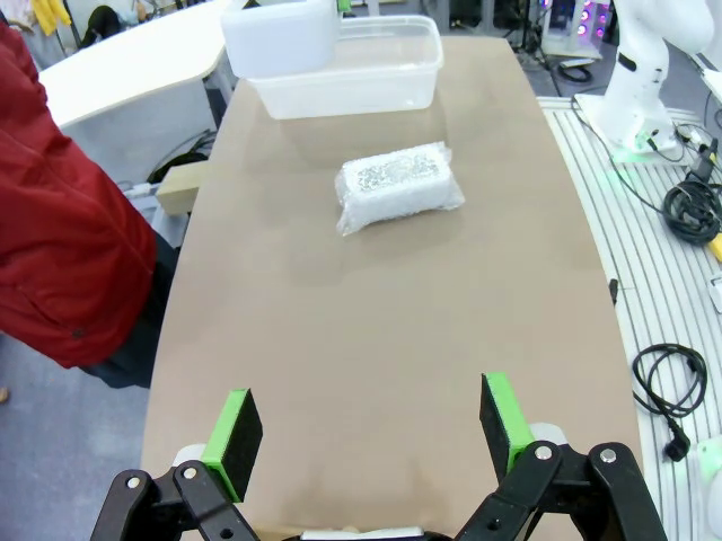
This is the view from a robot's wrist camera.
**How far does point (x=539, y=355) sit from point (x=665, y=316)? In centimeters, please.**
34.2 cm

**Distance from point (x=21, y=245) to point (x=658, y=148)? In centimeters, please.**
122.2 cm

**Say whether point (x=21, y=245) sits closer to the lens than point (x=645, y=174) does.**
Yes

